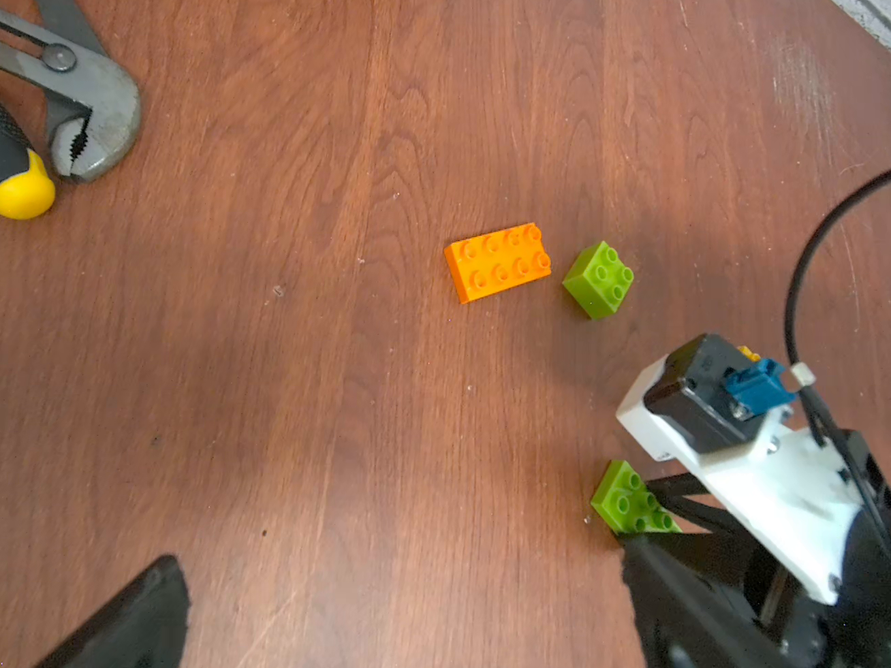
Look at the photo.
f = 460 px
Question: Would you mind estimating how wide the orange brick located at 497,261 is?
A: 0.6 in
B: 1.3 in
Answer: B: 1.3 in

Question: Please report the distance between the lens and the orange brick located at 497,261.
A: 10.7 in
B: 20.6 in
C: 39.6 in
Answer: A: 10.7 in

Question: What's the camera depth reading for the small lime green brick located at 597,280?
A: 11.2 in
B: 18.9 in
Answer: A: 11.2 in

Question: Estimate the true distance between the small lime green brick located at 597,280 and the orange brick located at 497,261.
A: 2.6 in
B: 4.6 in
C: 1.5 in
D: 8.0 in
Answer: A: 2.6 in

